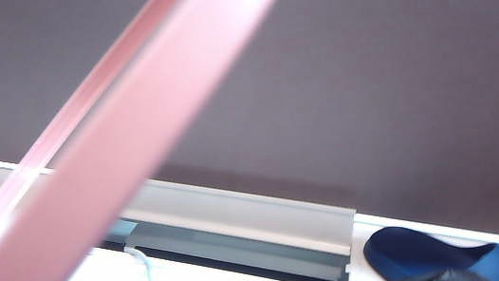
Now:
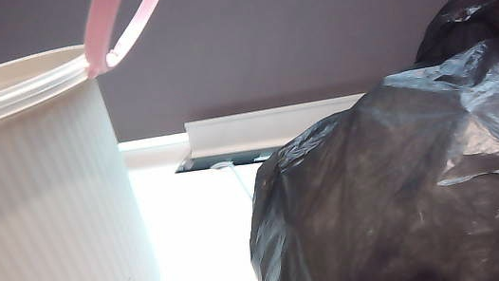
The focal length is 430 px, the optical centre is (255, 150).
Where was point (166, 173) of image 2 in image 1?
hidden
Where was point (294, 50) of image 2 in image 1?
[261, 134]
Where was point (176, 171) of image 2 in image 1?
hidden
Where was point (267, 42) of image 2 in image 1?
[232, 116]
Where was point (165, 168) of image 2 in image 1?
hidden
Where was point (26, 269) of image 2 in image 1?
out of view
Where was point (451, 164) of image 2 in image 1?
out of view
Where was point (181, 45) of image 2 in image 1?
hidden
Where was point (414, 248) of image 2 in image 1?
out of view
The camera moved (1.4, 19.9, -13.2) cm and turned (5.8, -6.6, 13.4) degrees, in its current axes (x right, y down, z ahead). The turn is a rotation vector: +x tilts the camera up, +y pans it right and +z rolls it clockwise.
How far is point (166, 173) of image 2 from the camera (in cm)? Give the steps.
In image 1: hidden, so can't triangulate
Depth ~ 76.4 cm
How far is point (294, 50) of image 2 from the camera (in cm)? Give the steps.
In image 1: (261, 134)
Lens distortion: small
Without the rotation = (261, 134) rotated by (-5.8, 6.6, -13.4) degrees = (312, 170)
Parallax in y = 170 - 50 = 120 px
Pixels from centre = 170 - 150 = 20 px
Depth = (focal length * move down - pixels from centre * move ahead) / parallax = (430 * 19.9 - 20 * (-13.2)) / 120 = (8557 - (-264)) / 120 = 8821 / 120 = 73.5 cm
